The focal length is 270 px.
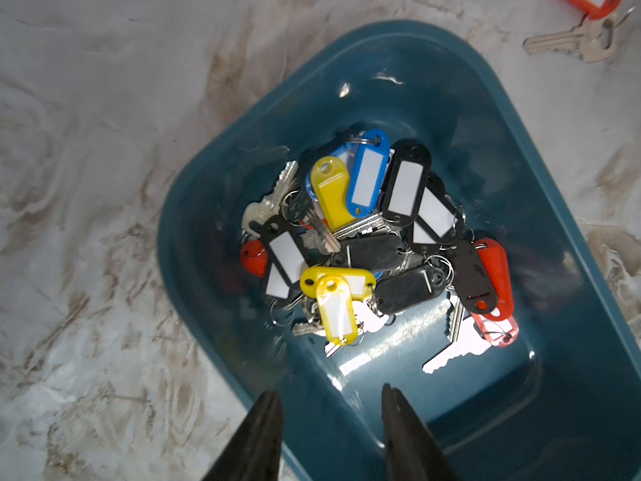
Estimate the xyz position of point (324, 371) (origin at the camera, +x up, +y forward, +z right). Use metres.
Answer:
(-0.088, 0.191, 0.003)

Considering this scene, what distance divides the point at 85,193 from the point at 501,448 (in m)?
0.32

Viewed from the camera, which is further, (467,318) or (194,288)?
(467,318)

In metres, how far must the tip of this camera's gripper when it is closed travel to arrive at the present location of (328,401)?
0.11

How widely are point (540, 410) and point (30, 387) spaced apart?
369mm

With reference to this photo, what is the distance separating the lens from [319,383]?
0.19 metres

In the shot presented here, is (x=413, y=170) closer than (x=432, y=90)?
No

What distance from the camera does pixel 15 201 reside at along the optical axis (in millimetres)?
197

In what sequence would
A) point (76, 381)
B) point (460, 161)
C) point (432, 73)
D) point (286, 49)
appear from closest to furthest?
point (432, 73), point (460, 161), point (286, 49), point (76, 381)

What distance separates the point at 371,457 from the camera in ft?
0.61

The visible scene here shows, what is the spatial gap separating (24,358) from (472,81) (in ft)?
1.09

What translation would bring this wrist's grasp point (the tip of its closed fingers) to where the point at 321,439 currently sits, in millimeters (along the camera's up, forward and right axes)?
(-57, 63, -4)

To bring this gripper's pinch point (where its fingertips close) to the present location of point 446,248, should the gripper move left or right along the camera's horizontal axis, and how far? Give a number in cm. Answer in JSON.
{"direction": "right", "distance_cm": 7.6}

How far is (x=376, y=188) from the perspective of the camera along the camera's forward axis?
16.5cm

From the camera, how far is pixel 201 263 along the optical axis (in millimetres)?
145

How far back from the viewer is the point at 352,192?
0.527ft

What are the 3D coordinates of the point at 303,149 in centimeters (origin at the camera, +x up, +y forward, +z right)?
(5.3, 17.1, -1.0)

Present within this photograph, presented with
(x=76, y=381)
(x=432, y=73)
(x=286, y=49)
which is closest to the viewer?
(x=432, y=73)

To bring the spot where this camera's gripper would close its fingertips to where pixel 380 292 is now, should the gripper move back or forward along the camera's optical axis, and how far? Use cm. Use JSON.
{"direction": "forward", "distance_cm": 8.2}

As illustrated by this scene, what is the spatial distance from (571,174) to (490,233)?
6.8 cm

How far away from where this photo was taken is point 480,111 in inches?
4.44

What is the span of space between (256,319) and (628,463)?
206 mm

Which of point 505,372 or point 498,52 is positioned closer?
point 498,52

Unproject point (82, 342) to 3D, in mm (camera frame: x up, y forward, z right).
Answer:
(-70, 206, -175)

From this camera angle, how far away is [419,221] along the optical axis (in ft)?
0.54

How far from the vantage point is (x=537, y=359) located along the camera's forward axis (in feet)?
0.58

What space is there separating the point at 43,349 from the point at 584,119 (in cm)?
40.1
